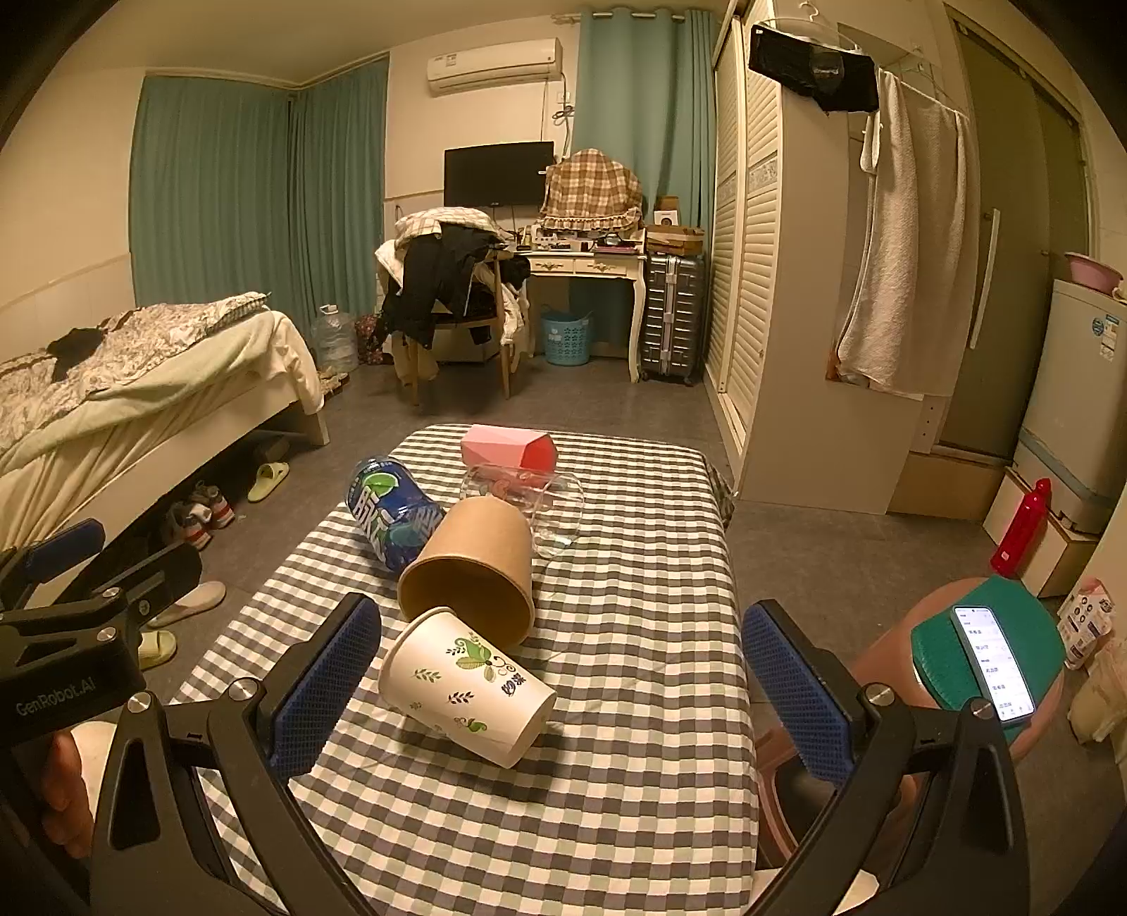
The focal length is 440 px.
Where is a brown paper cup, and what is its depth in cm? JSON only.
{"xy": [463, 577], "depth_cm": 29.8}
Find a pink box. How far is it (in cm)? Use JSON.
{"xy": [506, 447], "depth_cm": 42.7}
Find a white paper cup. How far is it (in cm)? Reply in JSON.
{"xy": [440, 672], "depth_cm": 19.6}
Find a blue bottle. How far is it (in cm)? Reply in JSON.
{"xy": [389, 506], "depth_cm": 31.3}
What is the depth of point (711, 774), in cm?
18.9
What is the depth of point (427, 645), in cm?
20.4
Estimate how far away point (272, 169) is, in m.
2.158
